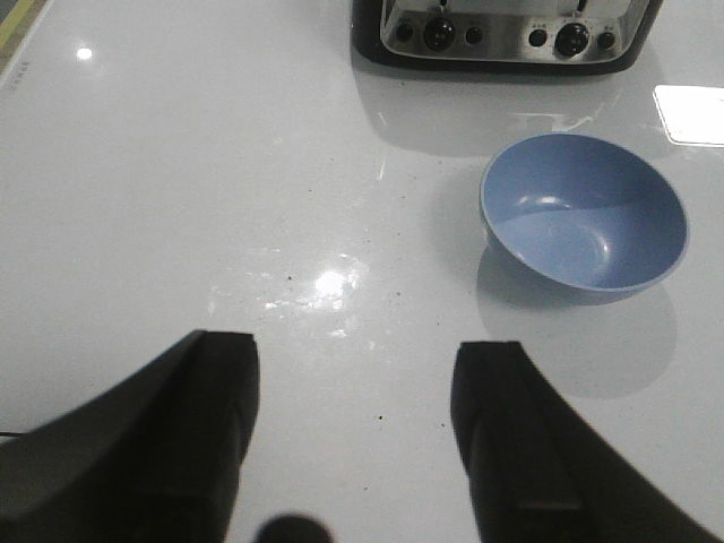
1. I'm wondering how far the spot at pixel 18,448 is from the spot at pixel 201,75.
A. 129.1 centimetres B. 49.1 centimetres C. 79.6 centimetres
B
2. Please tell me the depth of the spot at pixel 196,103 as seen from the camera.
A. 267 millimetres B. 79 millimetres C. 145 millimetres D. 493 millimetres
D
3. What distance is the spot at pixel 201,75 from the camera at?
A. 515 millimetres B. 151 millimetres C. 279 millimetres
A
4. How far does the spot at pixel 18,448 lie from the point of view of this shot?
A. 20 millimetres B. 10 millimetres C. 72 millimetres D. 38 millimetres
C
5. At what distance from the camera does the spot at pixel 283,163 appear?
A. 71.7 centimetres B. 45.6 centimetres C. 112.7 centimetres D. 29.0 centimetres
B
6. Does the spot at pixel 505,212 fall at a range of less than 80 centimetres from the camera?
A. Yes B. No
A
